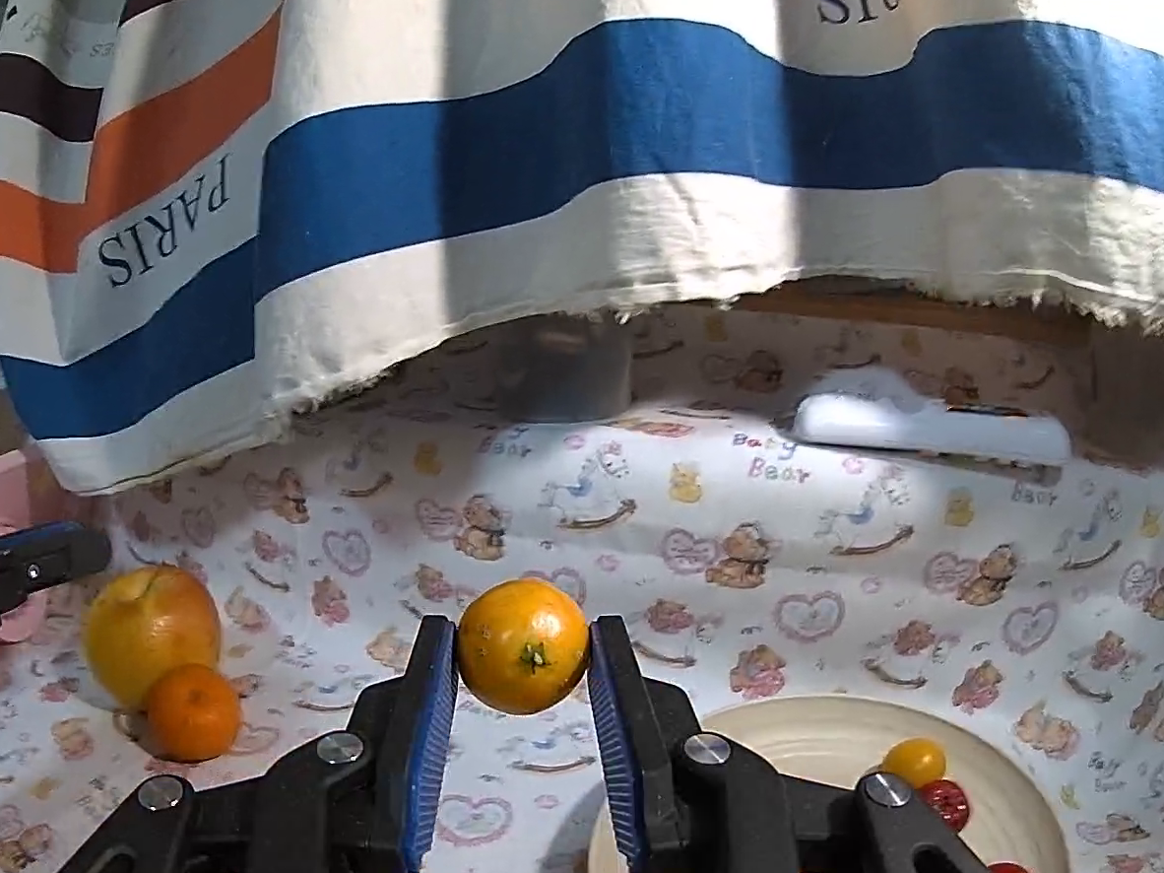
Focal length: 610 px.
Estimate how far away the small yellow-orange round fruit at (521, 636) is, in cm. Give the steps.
True span ≈ 2.7 cm
Edge pixels: (521, 578), (521, 713)
Span in the image = 713 - 578 = 135 px
Depth = focal length · true span / span in the image = 610 · 2.7 / 135 = 12.2 cm
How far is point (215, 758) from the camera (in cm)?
25.6
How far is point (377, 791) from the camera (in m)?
0.07
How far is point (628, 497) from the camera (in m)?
0.28
